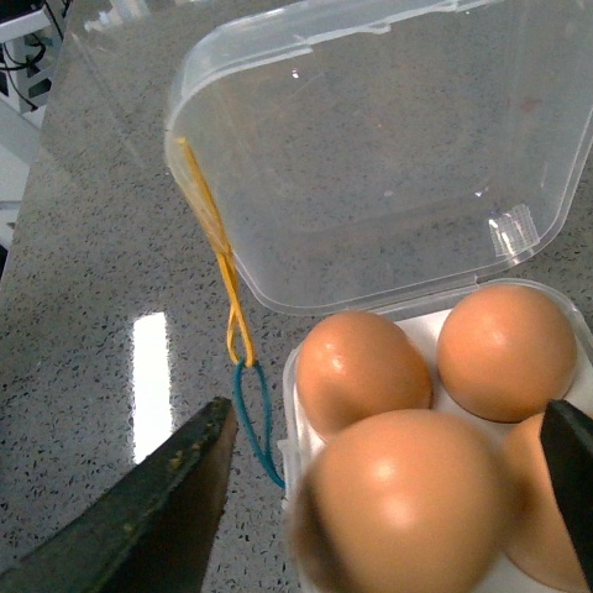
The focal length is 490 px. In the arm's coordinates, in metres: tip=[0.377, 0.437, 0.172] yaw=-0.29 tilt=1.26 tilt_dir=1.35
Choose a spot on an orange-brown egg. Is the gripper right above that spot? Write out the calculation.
Orange-brown egg: pixel (409, 507)
Spot straight below the gripper: (382, 422)
Offset right in the image ≈ 0.004 m
Offset up in the image ≈ -0.018 m
Image right, in the arm's axes = (cos(yaw), sin(yaw)) = (cos(-0.29), sin(-0.29)) = (0.958, -0.286)
Image up, in the arm's axes = (-sin(yaw), cos(yaw)) = (0.286, 0.958)
Move = offset right · image right + offset up · image up = 0.004 · (0.958, -0.286) + (-0.018) · (0.286, 0.958) = (-0.001, -0.018) m
Goal = tip + move = (0.377, 0.437) + (-0.001, -0.018) = (0.376, 0.419) m
Distance to move = √((-0.001)² + (-0.018)²) = 0.018 m
Lined up (within 0.02 m)? 0.018 < 0.02, so yes
